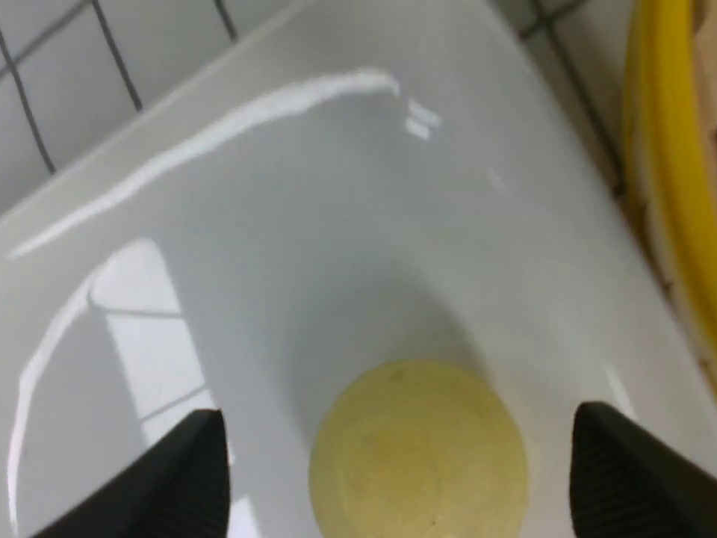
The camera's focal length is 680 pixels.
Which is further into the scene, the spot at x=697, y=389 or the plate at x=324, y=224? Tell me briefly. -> It's the plate at x=324, y=224.
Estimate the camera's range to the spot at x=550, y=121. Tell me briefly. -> Roughly 7 inches.
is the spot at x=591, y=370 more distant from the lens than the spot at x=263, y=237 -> no
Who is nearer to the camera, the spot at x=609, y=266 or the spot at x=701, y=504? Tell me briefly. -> The spot at x=701, y=504.
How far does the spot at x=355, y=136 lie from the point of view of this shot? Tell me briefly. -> Estimated at 8 inches.
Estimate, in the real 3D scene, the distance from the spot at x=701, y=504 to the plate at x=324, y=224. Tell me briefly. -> About 6 inches, straight-line.
